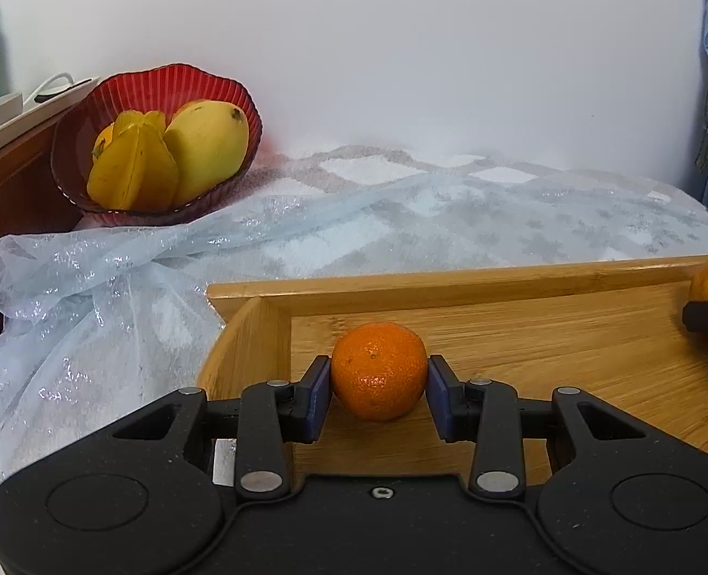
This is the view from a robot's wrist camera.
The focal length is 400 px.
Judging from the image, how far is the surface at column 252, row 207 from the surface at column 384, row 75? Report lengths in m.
0.281 meters
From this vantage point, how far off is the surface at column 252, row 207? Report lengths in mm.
293 millimeters
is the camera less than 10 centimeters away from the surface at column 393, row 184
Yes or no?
no
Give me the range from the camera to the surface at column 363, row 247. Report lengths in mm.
281 millimeters
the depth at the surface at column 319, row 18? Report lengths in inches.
15.8 inches
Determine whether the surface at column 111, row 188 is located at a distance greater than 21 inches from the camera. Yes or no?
no
